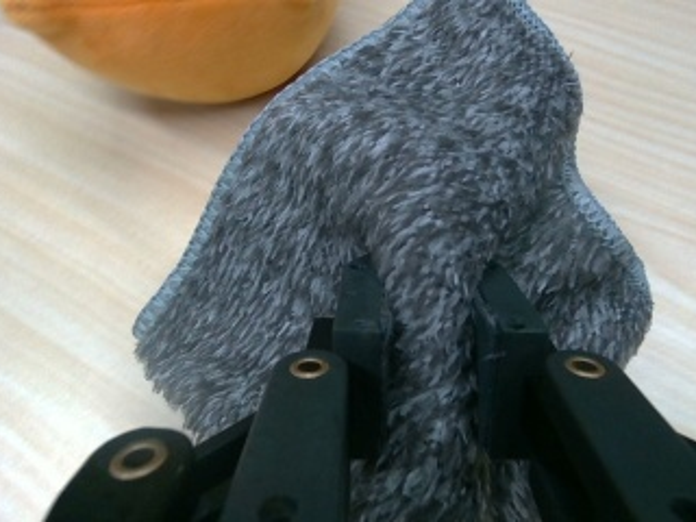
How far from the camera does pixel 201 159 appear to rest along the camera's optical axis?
0.217 meters

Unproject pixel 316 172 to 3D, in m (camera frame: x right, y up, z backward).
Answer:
(-0.007, 0.019, -0.104)

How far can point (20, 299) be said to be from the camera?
0.620 feet

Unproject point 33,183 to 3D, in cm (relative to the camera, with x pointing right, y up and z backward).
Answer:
(-13.8, 3.4, -21.6)

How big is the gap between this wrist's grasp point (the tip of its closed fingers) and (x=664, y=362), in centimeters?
11.2

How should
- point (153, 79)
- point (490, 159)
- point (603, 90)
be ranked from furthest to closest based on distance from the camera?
1. point (603, 90)
2. point (153, 79)
3. point (490, 159)

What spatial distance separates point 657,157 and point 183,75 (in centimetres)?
20.8

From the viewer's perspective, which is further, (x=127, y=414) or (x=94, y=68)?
(x=94, y=68)

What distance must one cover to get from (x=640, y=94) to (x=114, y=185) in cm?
24.9

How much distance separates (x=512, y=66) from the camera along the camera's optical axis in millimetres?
110

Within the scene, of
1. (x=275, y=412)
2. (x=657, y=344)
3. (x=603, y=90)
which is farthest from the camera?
(x=603, y=90)

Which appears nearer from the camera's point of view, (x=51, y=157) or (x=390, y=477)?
(x=390, y=477)

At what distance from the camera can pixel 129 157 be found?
0.221 m

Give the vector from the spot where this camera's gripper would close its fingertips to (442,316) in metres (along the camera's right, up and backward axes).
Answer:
(0.001, -0.003, 0.030)

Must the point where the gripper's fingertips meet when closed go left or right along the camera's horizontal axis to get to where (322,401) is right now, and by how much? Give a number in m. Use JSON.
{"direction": "left", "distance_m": 0.019}

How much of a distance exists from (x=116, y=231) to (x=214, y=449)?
6.27 inches

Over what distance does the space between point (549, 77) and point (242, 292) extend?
89 mm

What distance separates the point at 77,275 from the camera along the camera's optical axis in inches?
7.58

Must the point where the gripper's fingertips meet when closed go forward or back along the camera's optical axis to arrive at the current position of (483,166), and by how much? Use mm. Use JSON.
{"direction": "back", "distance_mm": 20}

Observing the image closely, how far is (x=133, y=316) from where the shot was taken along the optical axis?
0.598 feet

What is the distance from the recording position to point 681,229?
0.604 ft

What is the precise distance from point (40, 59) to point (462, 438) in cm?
28.7

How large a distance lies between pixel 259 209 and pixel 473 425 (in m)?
0.069

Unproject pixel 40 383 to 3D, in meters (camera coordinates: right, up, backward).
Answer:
(-0.108, -0.043, -0.172)

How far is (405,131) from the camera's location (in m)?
0.098

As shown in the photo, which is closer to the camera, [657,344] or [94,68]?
[657,344]

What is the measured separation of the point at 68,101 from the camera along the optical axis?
0.241m
